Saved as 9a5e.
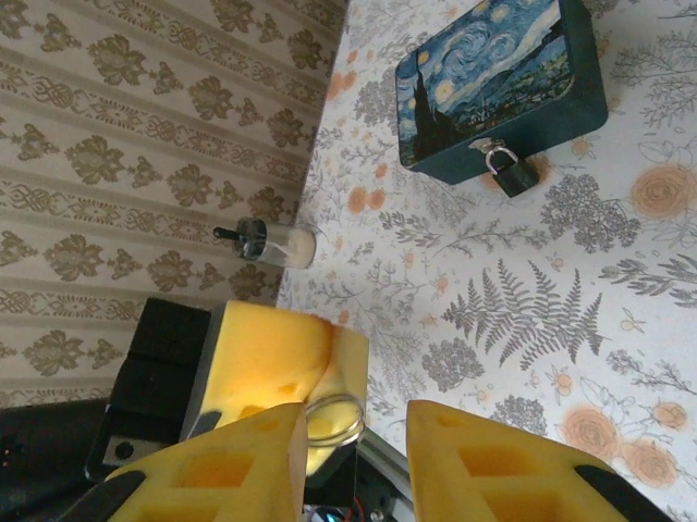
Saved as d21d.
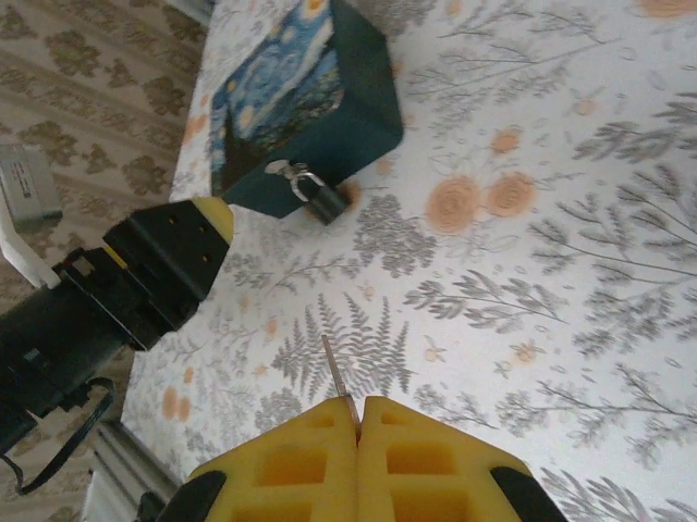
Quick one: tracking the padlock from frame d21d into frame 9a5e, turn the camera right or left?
Right.
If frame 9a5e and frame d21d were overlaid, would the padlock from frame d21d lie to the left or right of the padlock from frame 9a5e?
Left.
